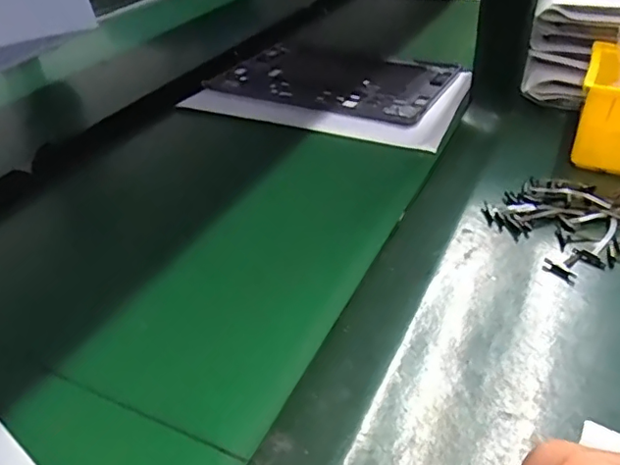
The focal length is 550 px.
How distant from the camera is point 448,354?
302mm

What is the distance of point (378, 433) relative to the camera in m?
0.264

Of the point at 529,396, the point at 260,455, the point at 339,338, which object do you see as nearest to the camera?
the point at 260,455

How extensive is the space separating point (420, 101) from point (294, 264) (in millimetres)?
216

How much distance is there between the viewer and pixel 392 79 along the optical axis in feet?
2.062

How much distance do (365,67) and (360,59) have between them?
2.6 centimetres

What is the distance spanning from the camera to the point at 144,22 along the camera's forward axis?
120.3 centimetres

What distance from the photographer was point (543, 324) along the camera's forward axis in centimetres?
32.0

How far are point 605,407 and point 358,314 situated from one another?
0.135m

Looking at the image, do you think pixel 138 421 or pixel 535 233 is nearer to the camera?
pixel 138 421

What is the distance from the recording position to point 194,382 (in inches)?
21.07

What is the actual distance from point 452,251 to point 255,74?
395 millimetres

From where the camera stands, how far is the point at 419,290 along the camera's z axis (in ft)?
1.105

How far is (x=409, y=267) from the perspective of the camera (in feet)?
1.166

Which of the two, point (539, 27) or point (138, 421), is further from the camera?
point (539, 27)

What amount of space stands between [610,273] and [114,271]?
579 millimetres

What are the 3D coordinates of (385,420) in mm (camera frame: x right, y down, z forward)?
(37, 92, 270)

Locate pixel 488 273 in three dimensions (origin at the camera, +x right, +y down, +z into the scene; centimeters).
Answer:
(11.4, 2.6, 35.4)

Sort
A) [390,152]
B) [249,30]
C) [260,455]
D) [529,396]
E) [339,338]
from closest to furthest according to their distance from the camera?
[260,455] → [529,396] → [339,338] → [390,152] → [249,30]

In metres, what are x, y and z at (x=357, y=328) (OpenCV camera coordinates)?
(0.027, 0.055, 0.318)

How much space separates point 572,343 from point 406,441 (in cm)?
11.7

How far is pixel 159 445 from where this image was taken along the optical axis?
27.3 cm

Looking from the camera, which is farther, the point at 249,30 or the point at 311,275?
the point at 249,30
